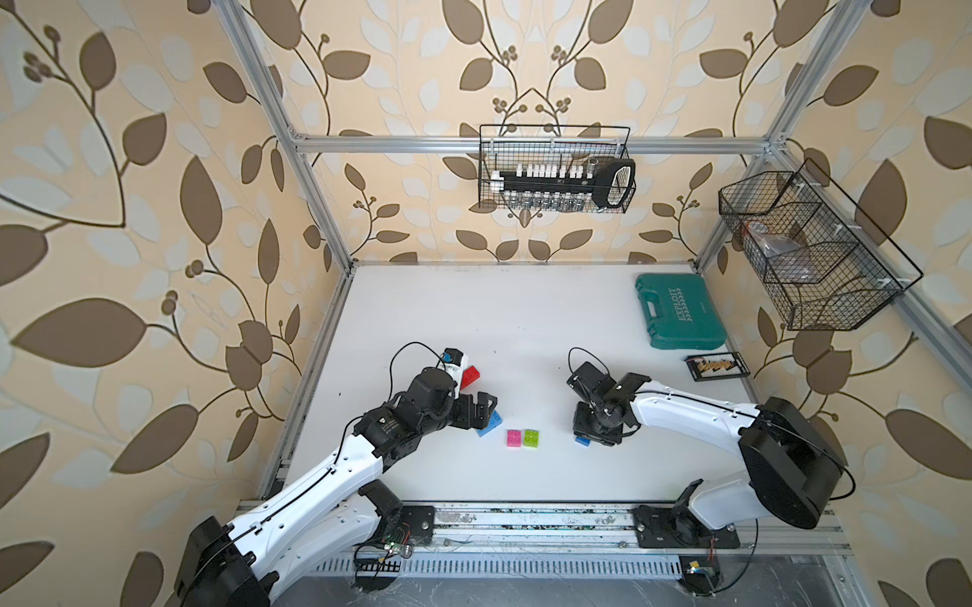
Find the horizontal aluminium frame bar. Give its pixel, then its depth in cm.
(294, 145), 93.4 cm
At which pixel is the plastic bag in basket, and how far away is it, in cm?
(788, 259), 71.3 cm
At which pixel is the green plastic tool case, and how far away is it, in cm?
(680, 309), 104.4 cm
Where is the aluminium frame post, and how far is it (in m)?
(843, 22), 0.723 m
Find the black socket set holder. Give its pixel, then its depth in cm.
(606, 182), 84.8 cm
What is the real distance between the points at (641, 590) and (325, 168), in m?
1.199
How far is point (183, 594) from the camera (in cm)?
42.8
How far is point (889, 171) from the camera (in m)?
0.662
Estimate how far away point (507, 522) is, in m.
0.764
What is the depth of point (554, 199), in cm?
88.8
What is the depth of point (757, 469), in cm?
44.6
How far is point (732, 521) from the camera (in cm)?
58.0
